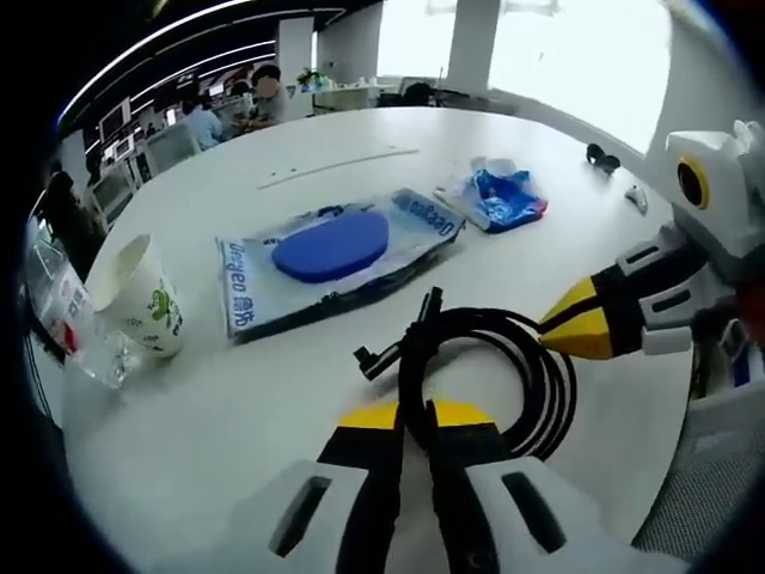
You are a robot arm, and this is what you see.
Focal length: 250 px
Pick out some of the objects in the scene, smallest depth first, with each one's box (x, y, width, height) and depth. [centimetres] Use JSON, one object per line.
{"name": "blue oval case", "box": [271, 212, 117, 71], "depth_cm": 20.7}
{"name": "blue snack bag", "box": [435, 158, 112, 75], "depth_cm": 28.9}

